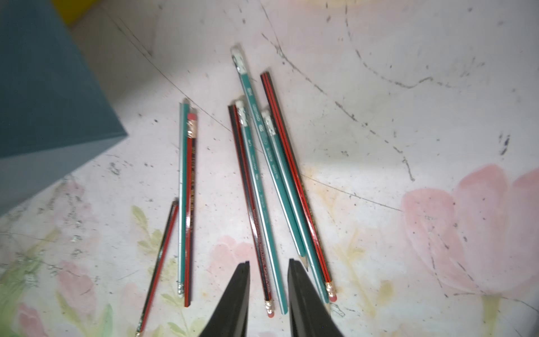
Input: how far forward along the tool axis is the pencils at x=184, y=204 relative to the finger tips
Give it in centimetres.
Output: 8.1 centimetres
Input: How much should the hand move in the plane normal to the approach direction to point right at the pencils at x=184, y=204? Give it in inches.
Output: left: 3.1 inches, then down: 0.9 inches
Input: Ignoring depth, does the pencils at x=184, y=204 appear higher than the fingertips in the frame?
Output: yes
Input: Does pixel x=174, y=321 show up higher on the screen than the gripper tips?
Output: no
